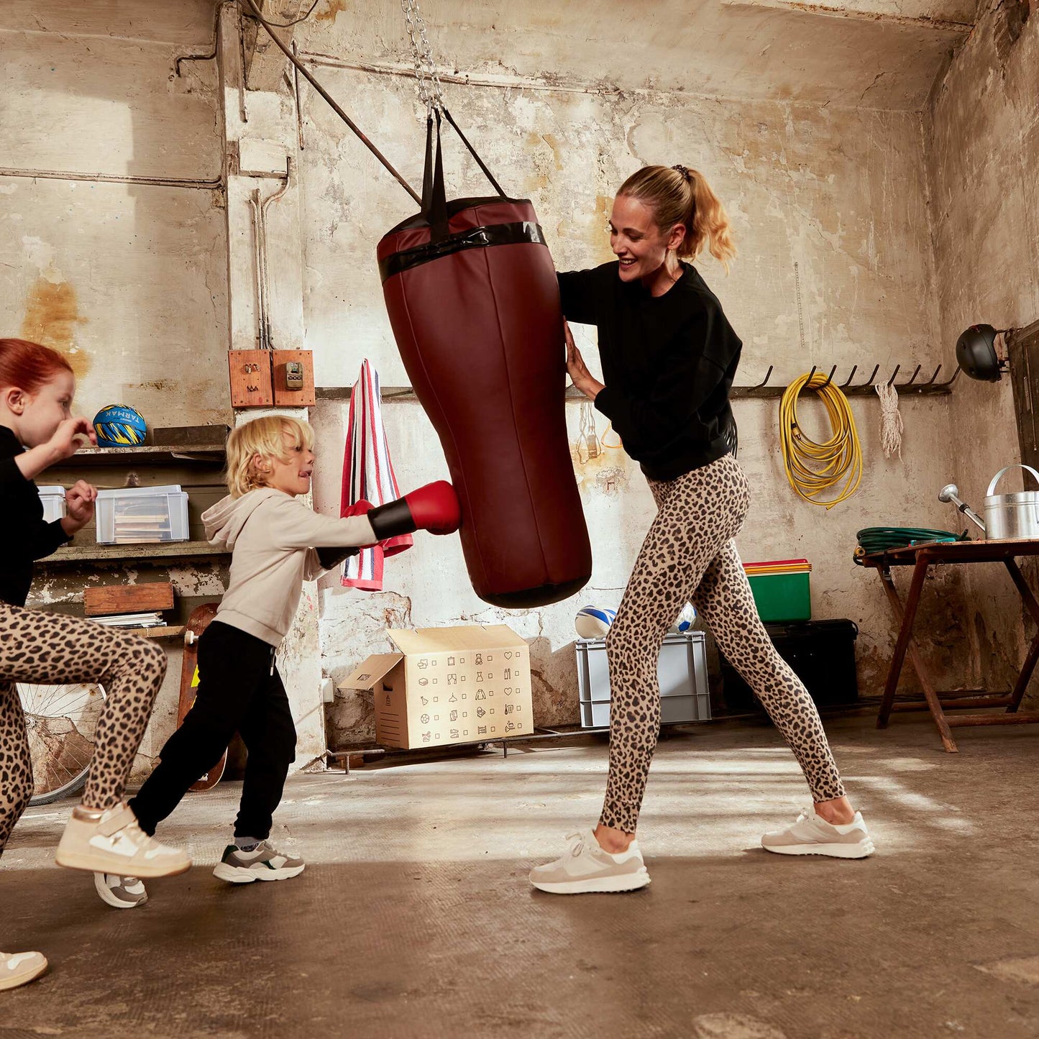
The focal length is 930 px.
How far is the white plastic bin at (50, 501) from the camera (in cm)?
404.7
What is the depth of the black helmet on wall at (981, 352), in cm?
490.6
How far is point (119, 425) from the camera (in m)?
4.371
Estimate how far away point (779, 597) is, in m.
4.992
